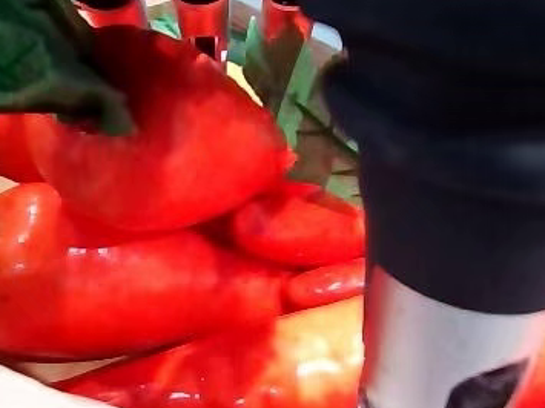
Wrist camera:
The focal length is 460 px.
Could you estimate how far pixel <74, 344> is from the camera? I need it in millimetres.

About 115 mm

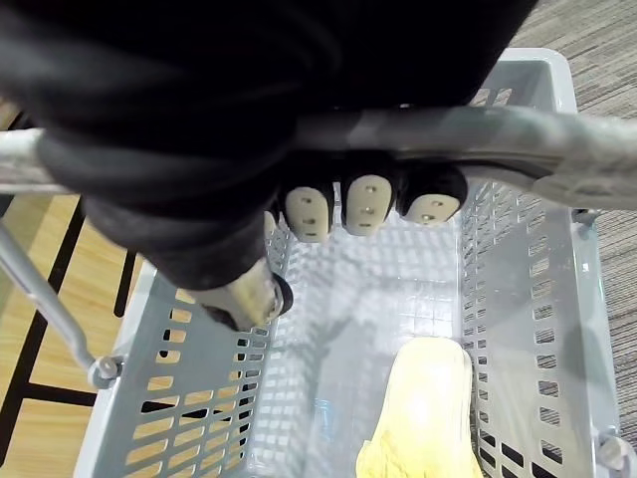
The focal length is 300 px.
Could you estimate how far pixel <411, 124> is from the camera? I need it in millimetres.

About 70 mm

